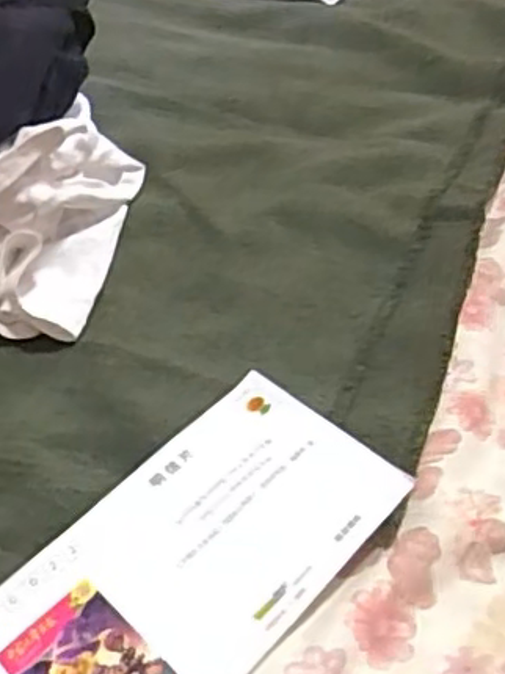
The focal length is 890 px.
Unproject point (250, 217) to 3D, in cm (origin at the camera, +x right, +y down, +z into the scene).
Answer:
(-0.2, -8.3, 60.9)

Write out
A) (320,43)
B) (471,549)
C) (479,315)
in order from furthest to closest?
(320,43) > (479,315) > (471,549)

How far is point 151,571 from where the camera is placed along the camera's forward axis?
1.348 feet

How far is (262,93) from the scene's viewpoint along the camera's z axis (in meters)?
0.74

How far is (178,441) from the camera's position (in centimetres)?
45.4

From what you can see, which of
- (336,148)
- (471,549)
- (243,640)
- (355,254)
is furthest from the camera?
(336,148)

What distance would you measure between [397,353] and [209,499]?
0.487ft

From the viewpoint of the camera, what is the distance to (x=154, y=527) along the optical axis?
42.6 centimetres

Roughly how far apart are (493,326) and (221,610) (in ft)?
0.78

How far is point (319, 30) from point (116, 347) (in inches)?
17.42

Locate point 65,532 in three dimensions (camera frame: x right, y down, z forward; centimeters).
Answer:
(-8.8, 9.1, 42.7)

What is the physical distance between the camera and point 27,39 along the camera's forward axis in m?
0.53

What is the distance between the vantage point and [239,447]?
0.45 m

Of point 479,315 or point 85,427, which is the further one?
point 479,315

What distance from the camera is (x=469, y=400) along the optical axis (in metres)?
0.49

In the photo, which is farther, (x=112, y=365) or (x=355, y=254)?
(x=355, y=254)

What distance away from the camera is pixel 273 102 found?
2.397 ft

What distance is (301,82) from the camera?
75.4cm

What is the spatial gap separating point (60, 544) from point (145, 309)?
0.17m

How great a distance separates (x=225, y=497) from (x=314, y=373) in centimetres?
10.4

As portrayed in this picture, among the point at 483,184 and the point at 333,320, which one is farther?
the point at 483,184

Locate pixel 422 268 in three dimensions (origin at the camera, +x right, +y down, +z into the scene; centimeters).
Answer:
(10.8, -4.4, 56.6)

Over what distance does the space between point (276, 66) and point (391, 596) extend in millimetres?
508
